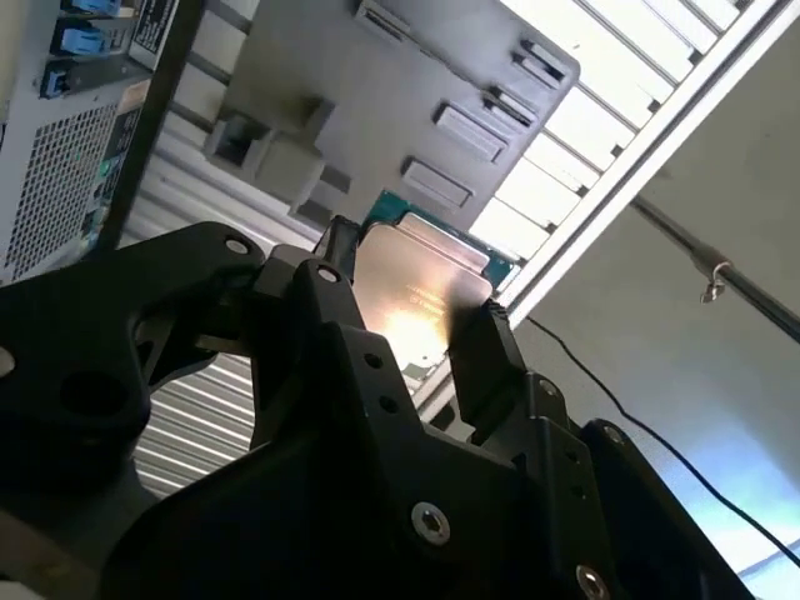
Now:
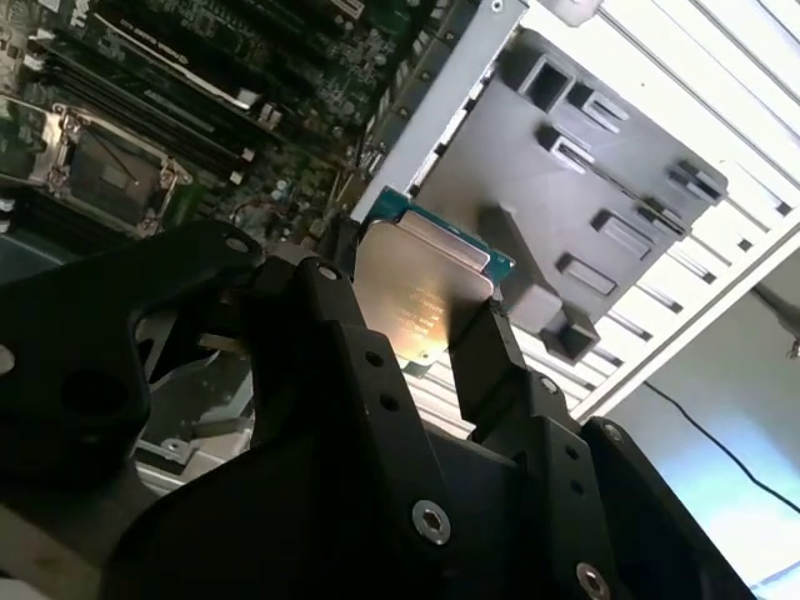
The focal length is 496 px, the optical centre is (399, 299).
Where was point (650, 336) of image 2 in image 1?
[526, 262]
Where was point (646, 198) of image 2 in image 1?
[490, 86]
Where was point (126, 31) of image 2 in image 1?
out of view
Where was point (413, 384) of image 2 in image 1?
hidden
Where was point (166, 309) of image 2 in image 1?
on the gripper
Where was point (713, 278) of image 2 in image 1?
[586, 190]
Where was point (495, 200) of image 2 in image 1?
[318, 90]
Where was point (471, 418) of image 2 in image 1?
on the gripper
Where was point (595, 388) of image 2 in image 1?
hidden
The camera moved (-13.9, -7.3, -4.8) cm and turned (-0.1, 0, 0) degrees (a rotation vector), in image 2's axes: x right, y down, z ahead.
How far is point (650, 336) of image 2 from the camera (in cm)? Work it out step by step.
Match in image 1: (526, 262)
Lens distortion: small
Corrected for the turn = (526, 262) rotated by (0.1, 0, 0) degrees = (526, 261)
Shift in x = 526 - 650 = -124 px
Pixels from centre = 526 - 399 = 127 px
Depth = (focal length * move right - pixels from centre * move ahead) / shift = (496 * (-13.9) - 127 * (-4.8)) / (-124) = (-6894.4 - (-609.6)) / (-124) = -6284.8 / (-124) = 50.7 cm
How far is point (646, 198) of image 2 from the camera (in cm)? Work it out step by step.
Match in image 1: (490, 86)
Lens distortion: small
Corrected for the turn = (490, 86) rotated by (0.1, 0, 0) degrees = (490, 85)
Shift in x = 490 - 646 = -156 px
Pixels from centre = 490 - 399 = 91 px
Depth = (focal length * move right - pixels from centre * move ahead) / shift = (496 * (-13.9) - 91 * (-4.8)) / (-156) = (-6894.4 - (-436.8)) / (-156) = -6457.6 / (-156) = 41.4 cm
